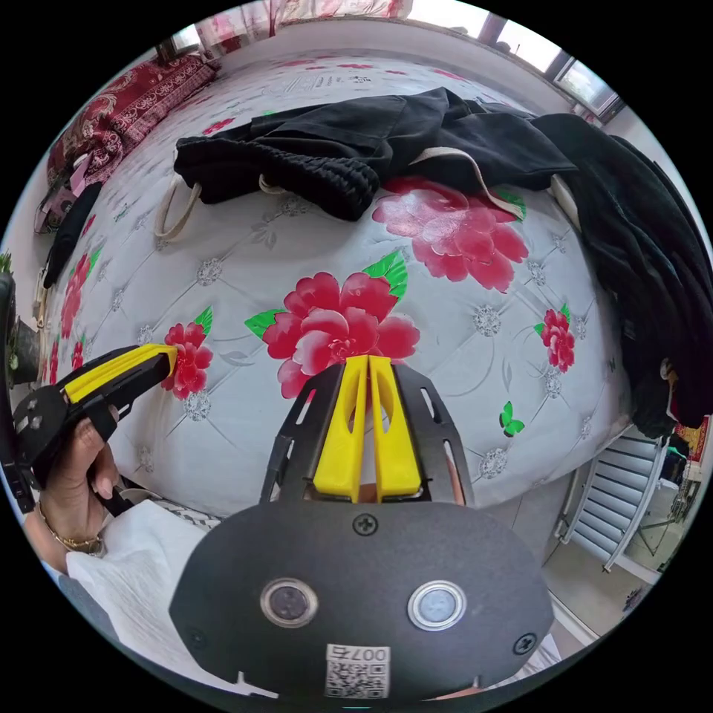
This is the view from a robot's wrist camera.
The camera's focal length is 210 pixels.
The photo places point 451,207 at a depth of 17.2 cm.
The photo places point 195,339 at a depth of 15.6 cm.
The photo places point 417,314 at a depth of 16.4 cm.
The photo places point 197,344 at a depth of 15.6 cm.
